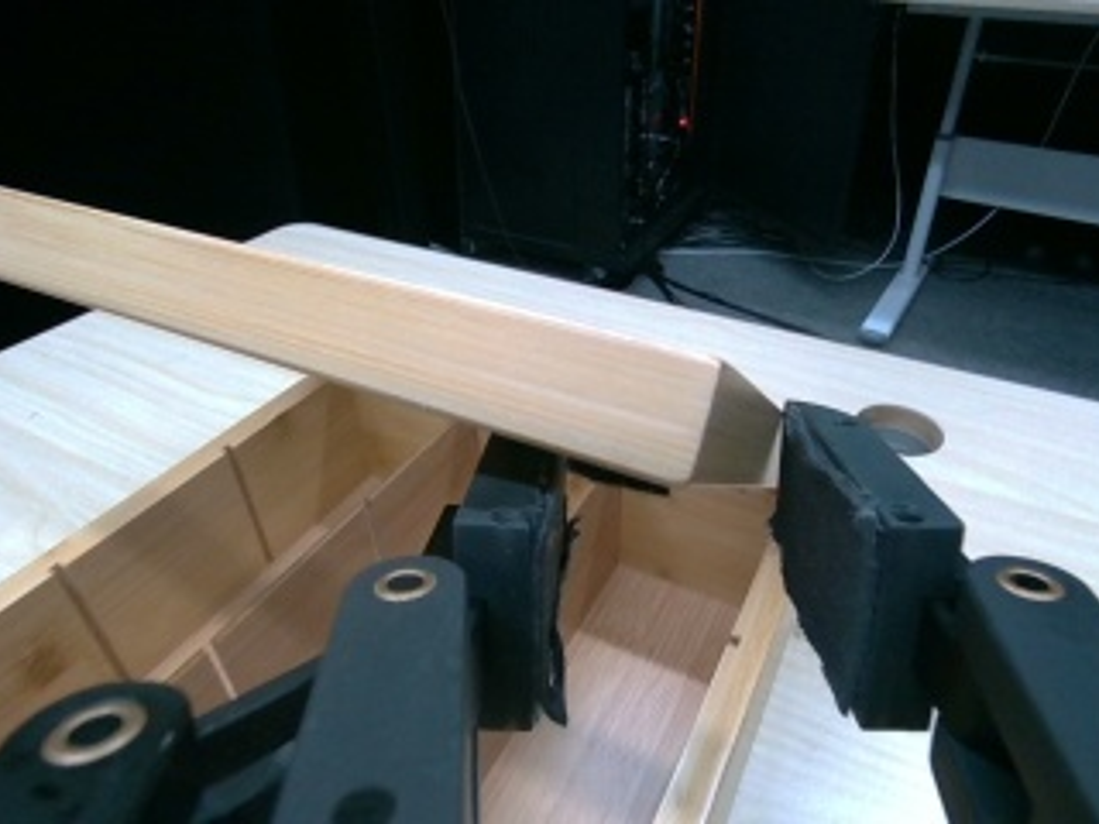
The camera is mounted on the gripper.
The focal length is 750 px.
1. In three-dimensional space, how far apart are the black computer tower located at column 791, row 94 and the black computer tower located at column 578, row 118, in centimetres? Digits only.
69.3
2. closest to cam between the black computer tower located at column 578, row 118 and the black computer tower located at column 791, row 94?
black computer tower located at column 578, row 118
